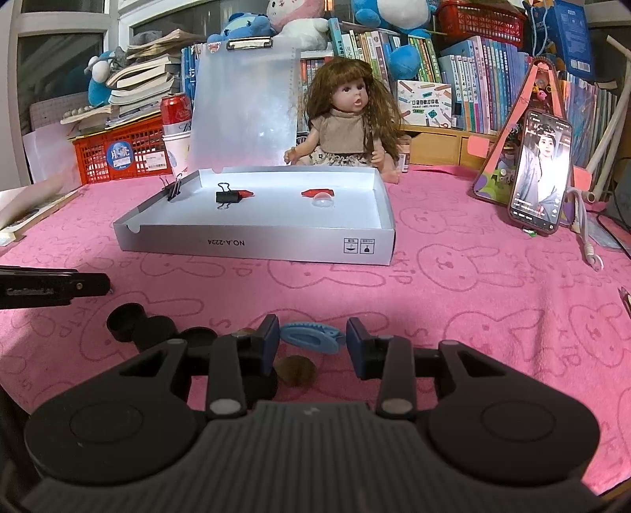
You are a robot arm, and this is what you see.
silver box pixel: (255, 247)
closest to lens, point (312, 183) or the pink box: not found
